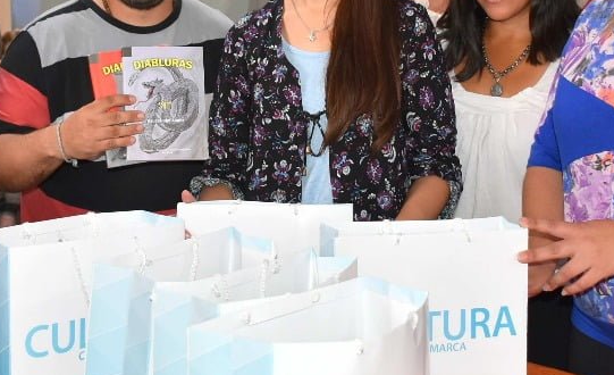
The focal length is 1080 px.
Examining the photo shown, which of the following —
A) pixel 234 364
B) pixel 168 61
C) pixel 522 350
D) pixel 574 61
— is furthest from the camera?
pixel 168 61

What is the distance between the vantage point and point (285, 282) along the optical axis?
4.62 ft

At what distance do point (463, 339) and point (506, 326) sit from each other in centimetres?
7

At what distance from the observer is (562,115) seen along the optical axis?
1.90 metres

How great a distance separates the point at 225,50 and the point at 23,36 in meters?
0.57

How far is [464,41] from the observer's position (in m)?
2.65

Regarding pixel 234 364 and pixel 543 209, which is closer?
pixel 234 364

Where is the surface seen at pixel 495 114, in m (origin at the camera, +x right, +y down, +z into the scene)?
(0.44, -0.17, 2.50)

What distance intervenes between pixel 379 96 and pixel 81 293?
793 millimetres

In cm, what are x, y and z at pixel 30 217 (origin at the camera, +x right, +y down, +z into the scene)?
(-64, 7, 249)

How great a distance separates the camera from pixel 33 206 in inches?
97.4

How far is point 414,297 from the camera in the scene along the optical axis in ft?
4.07

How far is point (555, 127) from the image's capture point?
6.37ft

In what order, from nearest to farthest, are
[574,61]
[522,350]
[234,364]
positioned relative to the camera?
[234,364]
[522,350]
[574,61]

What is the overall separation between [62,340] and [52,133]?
76 centimetres

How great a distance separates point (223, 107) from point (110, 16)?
463 millimetres

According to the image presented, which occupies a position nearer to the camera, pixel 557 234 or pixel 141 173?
pixel 557 234

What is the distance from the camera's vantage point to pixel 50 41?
2407 mm

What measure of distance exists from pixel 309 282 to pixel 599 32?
79cm

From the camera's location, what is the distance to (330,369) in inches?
43.2

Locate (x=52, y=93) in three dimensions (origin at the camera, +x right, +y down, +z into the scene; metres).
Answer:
(-0.57, -0.21, 2.41)

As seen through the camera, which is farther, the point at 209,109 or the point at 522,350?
the point at 209,109

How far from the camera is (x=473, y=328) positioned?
1.59 m
